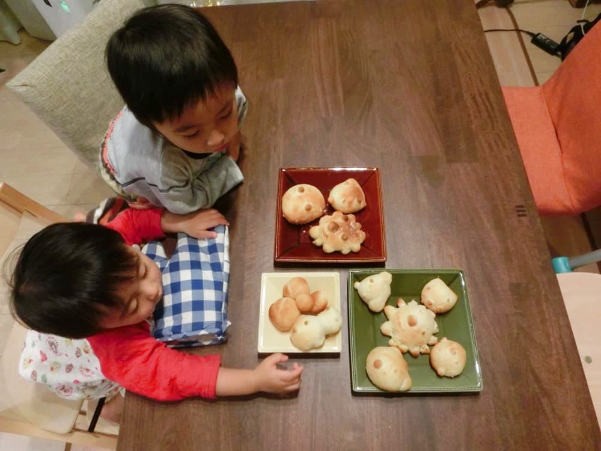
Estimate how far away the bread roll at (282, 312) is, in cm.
78.3
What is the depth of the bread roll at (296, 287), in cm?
81.2
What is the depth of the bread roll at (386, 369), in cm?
71.9
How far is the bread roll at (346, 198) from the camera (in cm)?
89.6
